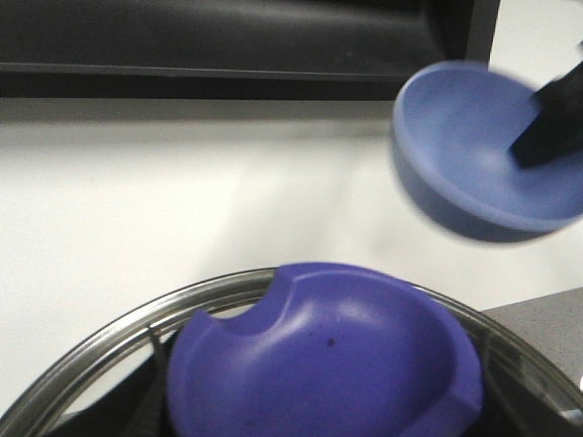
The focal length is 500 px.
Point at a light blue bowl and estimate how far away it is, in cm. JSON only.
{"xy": [461, 113], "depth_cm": 38.0}
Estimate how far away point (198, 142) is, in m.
0.47
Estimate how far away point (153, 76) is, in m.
0.36
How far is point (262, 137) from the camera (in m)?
0.49
